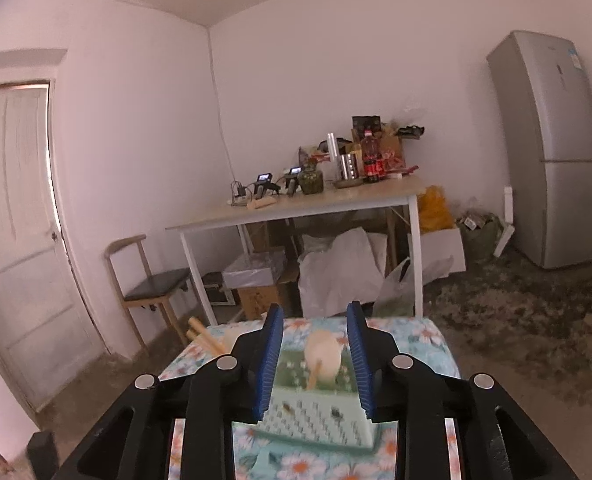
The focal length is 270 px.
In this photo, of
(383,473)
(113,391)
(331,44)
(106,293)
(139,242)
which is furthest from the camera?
(331,44)

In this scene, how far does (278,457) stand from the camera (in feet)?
0.894

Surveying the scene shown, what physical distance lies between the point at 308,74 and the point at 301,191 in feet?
4.128

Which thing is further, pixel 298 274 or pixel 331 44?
pixel 331 44

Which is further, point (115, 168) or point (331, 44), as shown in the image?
point (331, 44)

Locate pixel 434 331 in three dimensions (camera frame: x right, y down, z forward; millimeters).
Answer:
(273, 181, 464)

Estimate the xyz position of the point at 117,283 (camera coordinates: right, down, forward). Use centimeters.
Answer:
(-100.3, 23.5, 125.9)

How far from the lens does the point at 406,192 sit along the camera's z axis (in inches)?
33.33

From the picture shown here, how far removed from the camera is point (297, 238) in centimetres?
214.0

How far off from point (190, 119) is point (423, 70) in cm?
197.8

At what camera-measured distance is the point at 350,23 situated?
170.2 centimetres

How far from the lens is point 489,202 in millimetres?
1682

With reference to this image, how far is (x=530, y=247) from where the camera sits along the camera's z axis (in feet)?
4.464

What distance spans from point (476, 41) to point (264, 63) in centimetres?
186.3

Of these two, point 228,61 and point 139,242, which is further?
point 228,61

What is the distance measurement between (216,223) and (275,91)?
1.565m

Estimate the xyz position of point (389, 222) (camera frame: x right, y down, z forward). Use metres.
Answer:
(0.565, -0.111, 1.579)

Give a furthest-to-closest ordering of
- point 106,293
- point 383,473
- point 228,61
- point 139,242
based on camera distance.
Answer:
point 228,61, point 139,242, point 106,293, point 383,473

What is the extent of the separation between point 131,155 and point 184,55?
119.5 centimetres

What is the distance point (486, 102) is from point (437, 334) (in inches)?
79.70

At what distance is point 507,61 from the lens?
1.076 metres

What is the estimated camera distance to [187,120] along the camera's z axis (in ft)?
6.760

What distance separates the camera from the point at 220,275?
2.018 metres
